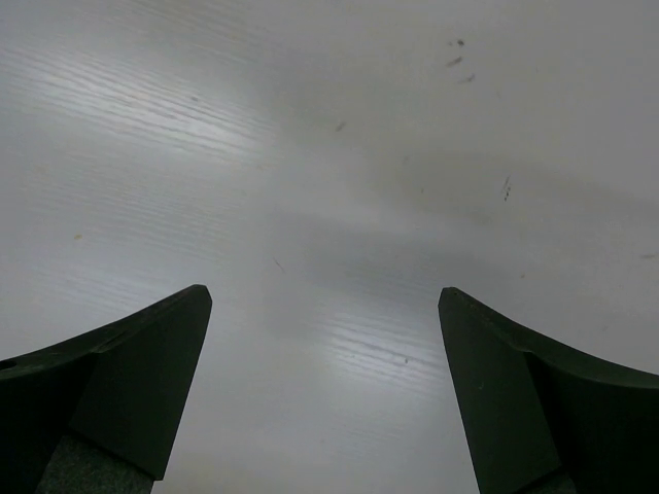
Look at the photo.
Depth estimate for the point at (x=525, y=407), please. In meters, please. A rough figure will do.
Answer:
0.08
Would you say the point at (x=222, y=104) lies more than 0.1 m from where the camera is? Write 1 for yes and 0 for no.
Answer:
1
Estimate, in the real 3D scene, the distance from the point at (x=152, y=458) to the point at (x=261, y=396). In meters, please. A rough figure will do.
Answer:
0.19
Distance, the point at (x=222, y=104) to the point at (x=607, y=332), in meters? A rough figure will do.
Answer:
0.32
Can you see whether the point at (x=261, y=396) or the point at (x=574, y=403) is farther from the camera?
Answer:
point at (x=261, y=396)
